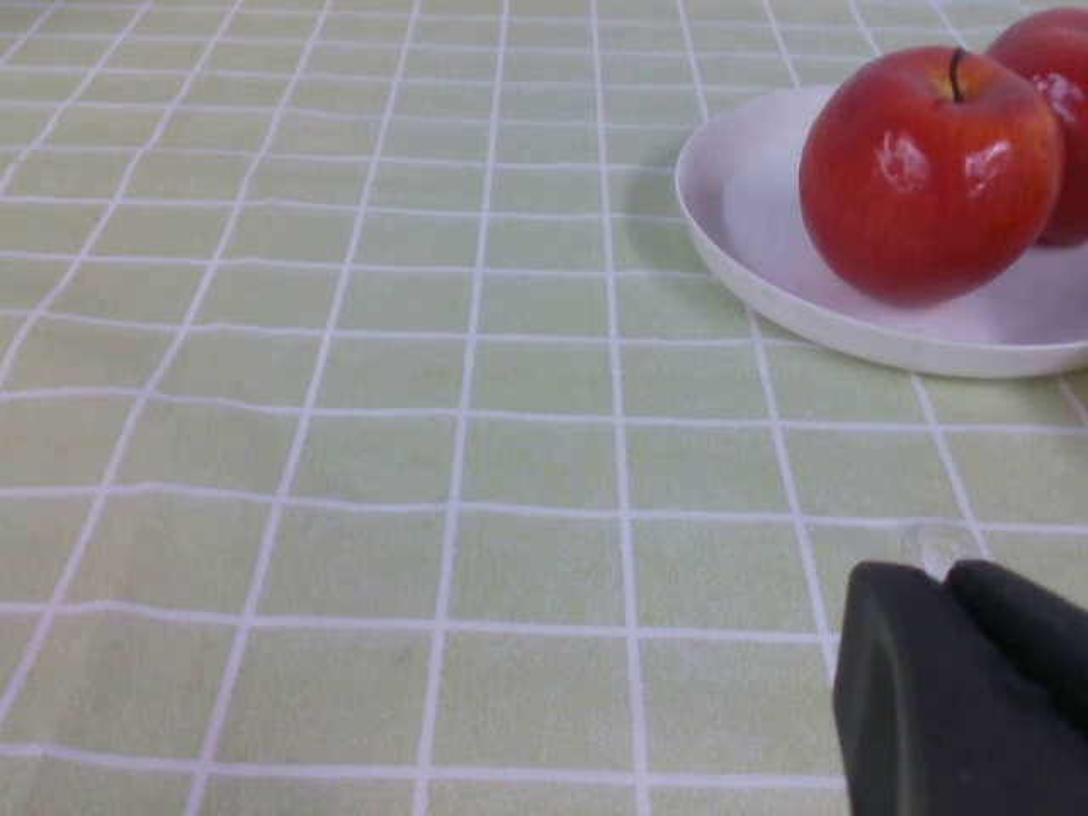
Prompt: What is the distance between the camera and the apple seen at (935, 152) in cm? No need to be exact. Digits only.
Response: 31

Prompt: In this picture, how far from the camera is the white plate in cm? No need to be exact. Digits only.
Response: 35

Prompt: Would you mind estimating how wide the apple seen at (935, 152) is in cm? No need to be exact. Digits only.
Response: 8

